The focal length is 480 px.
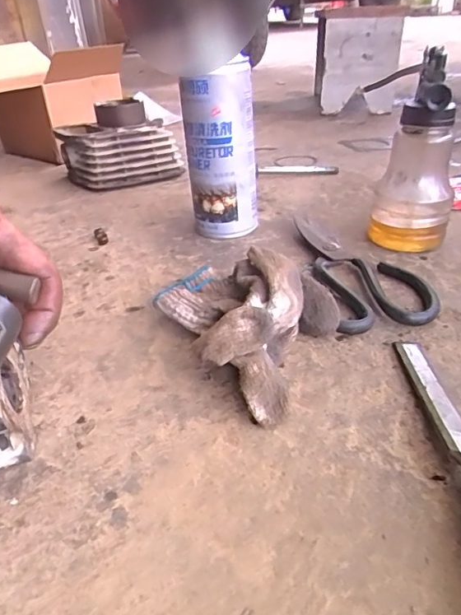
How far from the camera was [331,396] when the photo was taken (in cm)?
28.6

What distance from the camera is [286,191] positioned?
61.3 centimetres

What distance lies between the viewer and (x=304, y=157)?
75.1 centimetres

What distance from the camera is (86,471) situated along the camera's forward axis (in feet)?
0.797

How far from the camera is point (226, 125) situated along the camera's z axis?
1.419 ft

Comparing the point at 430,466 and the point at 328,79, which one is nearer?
the point at 430,466

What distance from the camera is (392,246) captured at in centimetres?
45.3

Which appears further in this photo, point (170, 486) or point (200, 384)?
point (200, 384)

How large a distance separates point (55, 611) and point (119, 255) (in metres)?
0.333

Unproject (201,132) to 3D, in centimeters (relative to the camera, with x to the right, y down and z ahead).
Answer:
(-2.6, -15.7, 43.9)

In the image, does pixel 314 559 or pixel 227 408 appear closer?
pixel 314 559

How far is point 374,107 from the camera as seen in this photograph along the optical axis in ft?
3.411

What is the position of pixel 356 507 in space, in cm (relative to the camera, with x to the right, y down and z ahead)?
(5.8, 9.3, 22.1)

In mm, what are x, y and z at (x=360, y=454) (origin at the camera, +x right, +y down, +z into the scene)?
(67, 76, 248)

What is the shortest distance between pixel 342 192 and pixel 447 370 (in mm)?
357

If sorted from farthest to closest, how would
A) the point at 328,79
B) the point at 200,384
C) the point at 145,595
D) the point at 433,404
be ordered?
the point at 328,79 > the point at 200,384 > the point at 433,404 > the point at 145,595

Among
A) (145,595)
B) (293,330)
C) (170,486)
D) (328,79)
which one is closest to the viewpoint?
(145,595)

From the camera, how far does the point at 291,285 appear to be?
1.026ft

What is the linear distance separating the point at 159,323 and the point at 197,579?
19.9 centimetres

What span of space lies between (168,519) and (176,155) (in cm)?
54.8

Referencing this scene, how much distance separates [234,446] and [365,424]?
74mm

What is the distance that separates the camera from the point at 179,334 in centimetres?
34.7
